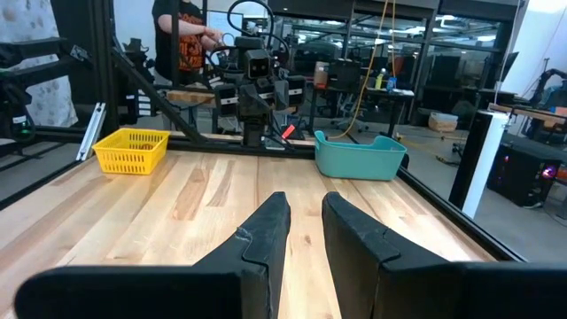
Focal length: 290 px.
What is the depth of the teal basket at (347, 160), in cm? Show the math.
Physical size ≈ 19.2 cm
Opposite edges: (315, 153), (401, 160)
Size in pixels = √((401 − 315)² + (160 − 153)²) = 86 px
Depth = focal length × physical size ÷ size in pixels = 290 × 19.2 ÷ 86 = 64.7 cm
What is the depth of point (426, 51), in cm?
444.9
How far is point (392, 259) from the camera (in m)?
0.06
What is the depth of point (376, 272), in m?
0.06
